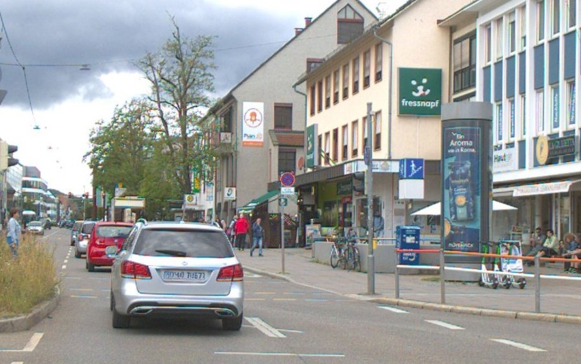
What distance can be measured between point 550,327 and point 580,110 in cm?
2030

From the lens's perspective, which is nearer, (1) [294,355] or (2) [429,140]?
(1) [294,355]

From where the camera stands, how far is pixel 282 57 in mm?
76056

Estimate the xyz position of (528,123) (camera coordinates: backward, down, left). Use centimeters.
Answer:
(-3889, -203, -864)

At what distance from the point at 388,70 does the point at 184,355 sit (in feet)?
122

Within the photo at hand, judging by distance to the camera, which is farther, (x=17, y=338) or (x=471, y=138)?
(x=471, y=138)

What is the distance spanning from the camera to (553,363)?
11430 millimetres

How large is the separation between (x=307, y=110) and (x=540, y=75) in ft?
90.0

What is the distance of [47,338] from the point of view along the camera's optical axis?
12601mm

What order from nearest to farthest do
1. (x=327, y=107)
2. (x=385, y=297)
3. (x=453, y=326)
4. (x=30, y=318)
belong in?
(x=30, y=318)
(x=453, y=326)
(x=385, y=297)
(x=327, y=107)

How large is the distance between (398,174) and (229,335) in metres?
33.3

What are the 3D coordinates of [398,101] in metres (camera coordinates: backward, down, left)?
(-46.76, -3.36, -4.72)

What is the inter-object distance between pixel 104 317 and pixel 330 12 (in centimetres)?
6299

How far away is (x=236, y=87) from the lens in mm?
75154

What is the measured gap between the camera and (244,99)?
7538cm

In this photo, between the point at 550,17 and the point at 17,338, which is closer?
the point at 17,338

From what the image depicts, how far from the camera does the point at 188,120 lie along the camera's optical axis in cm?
7345

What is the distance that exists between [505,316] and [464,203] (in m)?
11.5

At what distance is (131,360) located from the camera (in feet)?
36.2

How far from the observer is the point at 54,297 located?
17231 mm

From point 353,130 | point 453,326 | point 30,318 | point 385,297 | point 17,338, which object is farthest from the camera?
point 353,130

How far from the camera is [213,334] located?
538 inches

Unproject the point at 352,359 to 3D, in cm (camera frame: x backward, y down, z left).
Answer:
(-1143, 183, -67)
